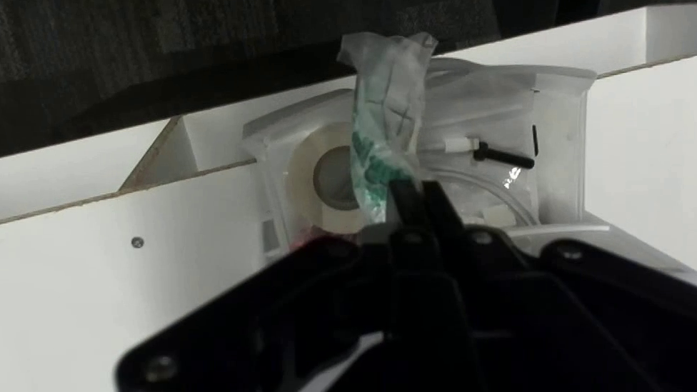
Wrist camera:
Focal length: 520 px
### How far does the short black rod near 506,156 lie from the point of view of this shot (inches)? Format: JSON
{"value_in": 11.1}

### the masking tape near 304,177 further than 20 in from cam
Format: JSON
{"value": false}

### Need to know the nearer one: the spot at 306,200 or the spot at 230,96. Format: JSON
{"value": "spot at 306,200"}

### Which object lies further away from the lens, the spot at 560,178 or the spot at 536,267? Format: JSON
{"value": "spot at 560,178"}

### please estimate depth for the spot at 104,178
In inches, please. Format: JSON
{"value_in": 23.9}

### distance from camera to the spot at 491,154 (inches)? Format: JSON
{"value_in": 11.1}

